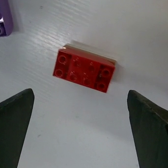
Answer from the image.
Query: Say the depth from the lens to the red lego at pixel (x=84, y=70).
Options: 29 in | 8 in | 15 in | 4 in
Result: 8 in
